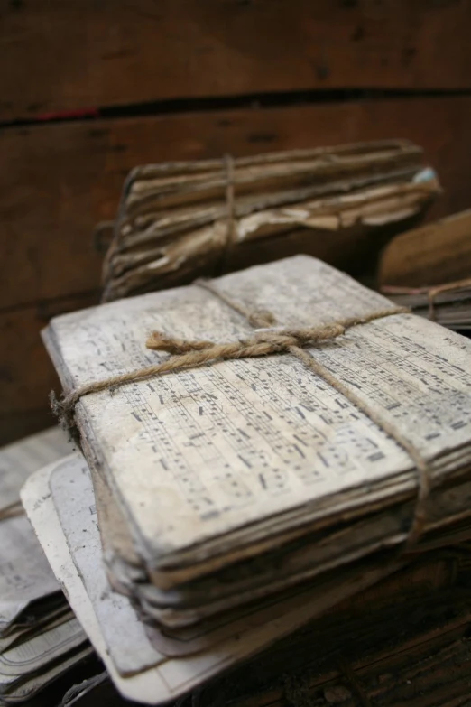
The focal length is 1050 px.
Q1. Checking: how far is the tied paper bundle near (263, 213) from the aged paper page near (106, 613)? A rough figure will do. Tell me briefly.
A1. Around 22cm, point to point.

Q2. How far away does the twine loop near (256, 348) sit from the point where this was shot? A rough figure will do. Tell me briefly.
A2. Around 40cm.

Q3. Work out how far the aged paper page near (106, 613) is from the camera's viewpoint. A rough figure will do. Tell me briefly.
A3. The aged paper page near (106, 613) sits about 36cm away.

